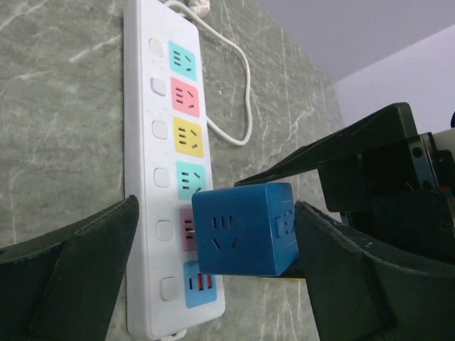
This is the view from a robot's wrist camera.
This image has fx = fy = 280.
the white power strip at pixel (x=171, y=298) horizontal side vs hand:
left
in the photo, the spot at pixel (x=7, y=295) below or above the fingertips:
below
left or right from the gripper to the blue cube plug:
right
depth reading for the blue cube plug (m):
0.18
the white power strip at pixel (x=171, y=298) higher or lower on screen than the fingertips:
lower
